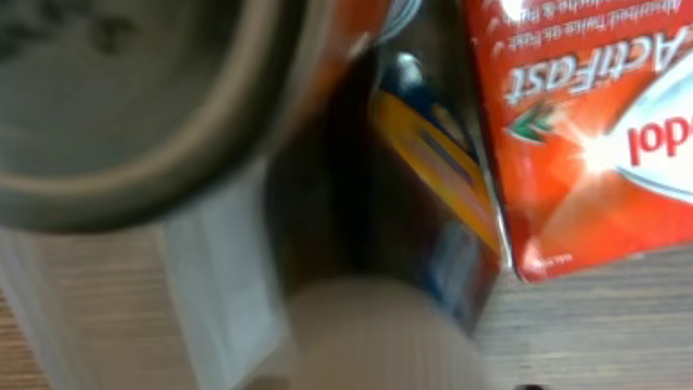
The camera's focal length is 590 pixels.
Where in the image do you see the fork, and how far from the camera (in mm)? Fork not visible
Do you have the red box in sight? Yes
